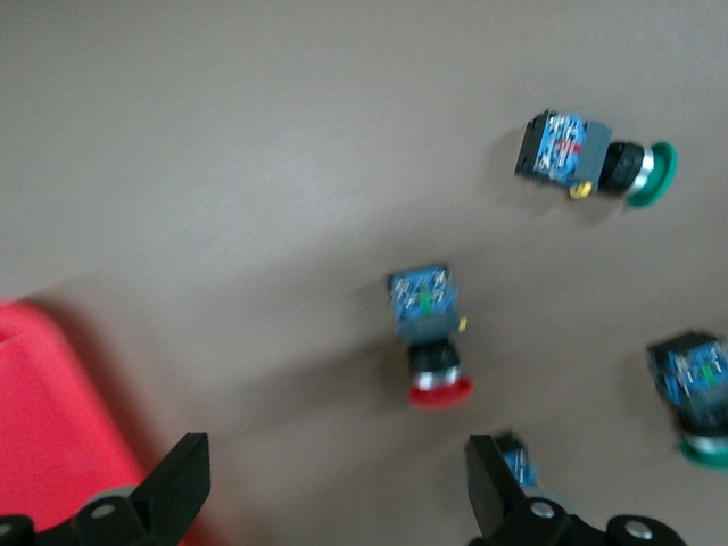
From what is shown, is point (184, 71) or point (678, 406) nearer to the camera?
point (184, 71)

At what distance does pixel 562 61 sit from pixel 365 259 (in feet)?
0.546

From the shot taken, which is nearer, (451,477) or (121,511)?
(121,511)

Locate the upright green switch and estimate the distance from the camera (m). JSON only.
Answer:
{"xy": [696, 399], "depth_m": 0.258}

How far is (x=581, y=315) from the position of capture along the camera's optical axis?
0.278 m

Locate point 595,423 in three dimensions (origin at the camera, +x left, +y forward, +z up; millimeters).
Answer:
(-149, 286, -95)

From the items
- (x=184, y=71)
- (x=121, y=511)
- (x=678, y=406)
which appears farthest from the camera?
(x=678, y=406)

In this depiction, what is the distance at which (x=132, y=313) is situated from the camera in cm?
25.7

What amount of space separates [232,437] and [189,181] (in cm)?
15.6

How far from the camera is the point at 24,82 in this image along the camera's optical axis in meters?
0.242

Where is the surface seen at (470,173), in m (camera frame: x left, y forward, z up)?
(-0.062, 0.264, 0.063)

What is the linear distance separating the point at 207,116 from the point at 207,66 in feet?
0.091

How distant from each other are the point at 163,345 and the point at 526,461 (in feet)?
0.740

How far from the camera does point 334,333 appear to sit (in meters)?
0.268

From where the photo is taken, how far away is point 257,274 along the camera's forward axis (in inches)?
10.28

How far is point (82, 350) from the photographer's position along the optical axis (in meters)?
0.257

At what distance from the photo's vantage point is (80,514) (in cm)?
10.3

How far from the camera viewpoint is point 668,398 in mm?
273
